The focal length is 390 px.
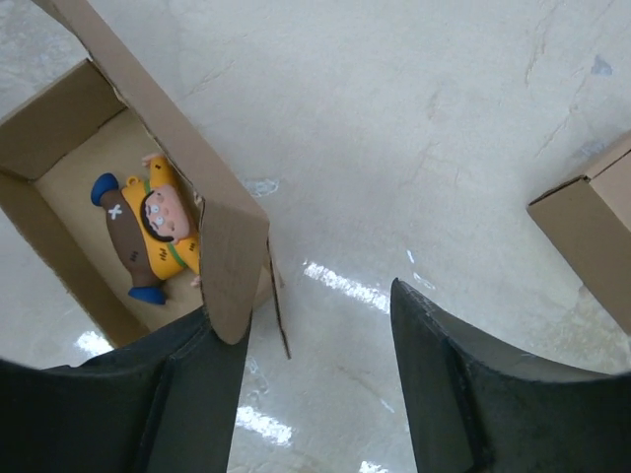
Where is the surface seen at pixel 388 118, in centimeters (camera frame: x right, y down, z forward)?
(4.8, -9.2, 28.7)

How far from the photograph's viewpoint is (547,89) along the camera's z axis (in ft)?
0.959

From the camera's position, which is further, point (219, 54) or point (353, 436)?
point (219, 54)

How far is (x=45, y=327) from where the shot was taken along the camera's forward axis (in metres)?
0.256

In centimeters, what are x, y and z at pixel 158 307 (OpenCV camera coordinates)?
(-11.1, 4.4, 25.9)

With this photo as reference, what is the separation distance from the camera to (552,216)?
0.255m

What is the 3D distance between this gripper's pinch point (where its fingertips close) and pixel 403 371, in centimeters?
4.4

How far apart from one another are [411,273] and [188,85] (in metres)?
0.215

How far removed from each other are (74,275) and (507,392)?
9.68 inches

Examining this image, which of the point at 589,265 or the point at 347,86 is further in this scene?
the point at 347,86

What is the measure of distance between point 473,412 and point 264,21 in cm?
31.8

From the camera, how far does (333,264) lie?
10.48 inches

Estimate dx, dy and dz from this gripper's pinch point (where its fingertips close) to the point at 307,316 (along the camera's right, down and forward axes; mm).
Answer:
(-9, 32, 110)

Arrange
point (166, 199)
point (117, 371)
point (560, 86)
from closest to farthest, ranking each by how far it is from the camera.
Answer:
point (117, 371)
point (166, 199)
point (560, 86)

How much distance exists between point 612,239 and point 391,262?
0.425 ft

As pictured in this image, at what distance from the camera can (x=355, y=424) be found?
0.247m

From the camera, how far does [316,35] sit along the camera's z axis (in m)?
0.299

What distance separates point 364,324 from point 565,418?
0.703 feet

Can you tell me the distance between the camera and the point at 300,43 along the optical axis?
298 mm

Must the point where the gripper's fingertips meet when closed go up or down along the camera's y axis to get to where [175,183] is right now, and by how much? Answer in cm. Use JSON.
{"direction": "up", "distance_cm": 5.6}

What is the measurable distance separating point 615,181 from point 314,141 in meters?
0.188

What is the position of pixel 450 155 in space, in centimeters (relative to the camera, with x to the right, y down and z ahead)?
(9.2, -6.4, 28.2)

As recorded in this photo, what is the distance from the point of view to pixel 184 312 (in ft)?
0.850

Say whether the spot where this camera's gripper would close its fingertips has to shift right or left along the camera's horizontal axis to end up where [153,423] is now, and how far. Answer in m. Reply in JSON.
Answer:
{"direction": "left", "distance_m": 0.027}

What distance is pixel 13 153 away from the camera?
245mm

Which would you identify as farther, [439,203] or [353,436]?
[439,203]

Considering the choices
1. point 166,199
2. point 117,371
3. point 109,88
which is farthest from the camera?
point 109,88
